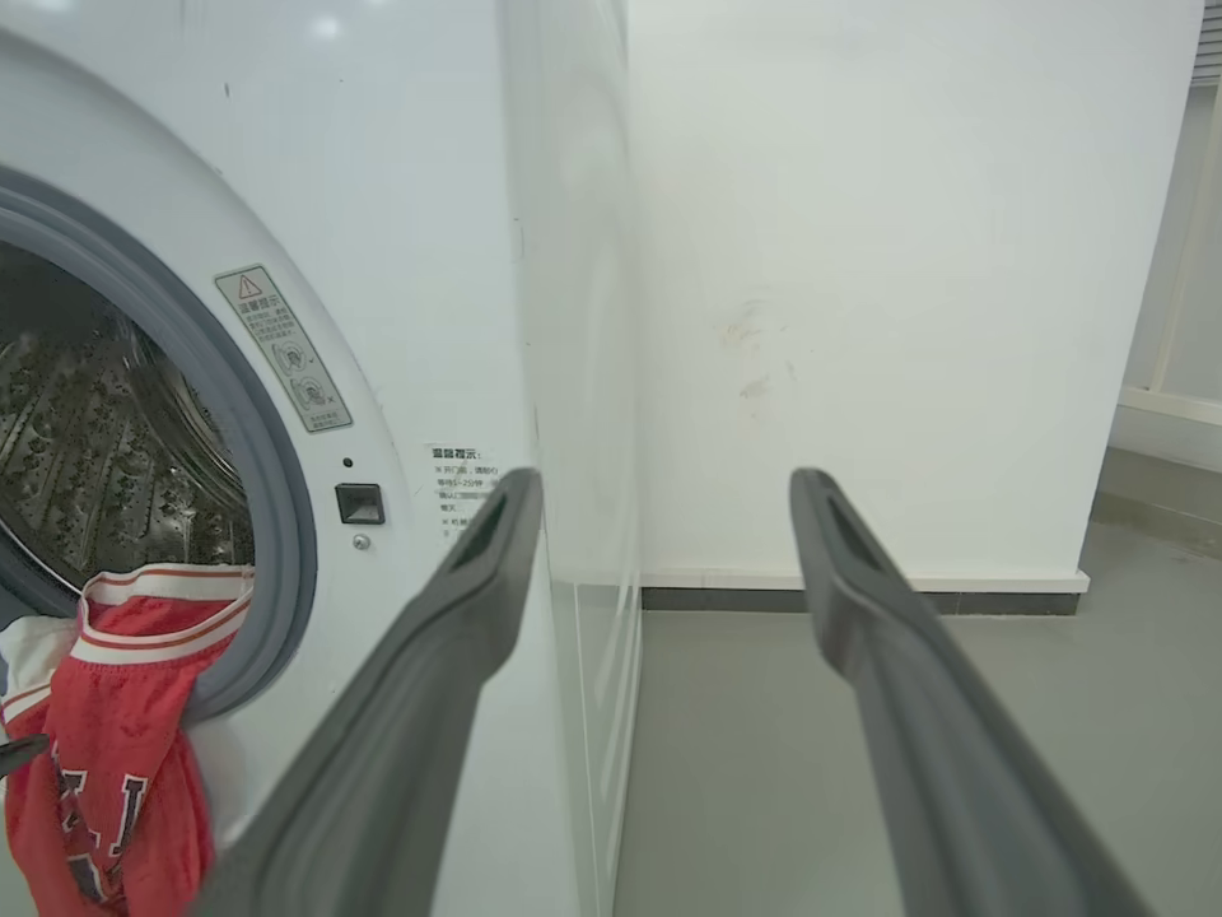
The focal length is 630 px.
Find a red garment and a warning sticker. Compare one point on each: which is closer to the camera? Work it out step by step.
Red garment: pixel (108, 832), depth: about 35.9 cm
Warning sticker: pixel (250, 291), depth: about 28.5 cm
Depths: 28.5 < 35.9
Closer: warning sticker
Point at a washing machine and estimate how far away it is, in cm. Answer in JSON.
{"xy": [238, 224], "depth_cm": 27.2}
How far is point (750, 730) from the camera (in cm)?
80.7
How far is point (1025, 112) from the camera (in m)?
0.762
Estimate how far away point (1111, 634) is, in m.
0.960
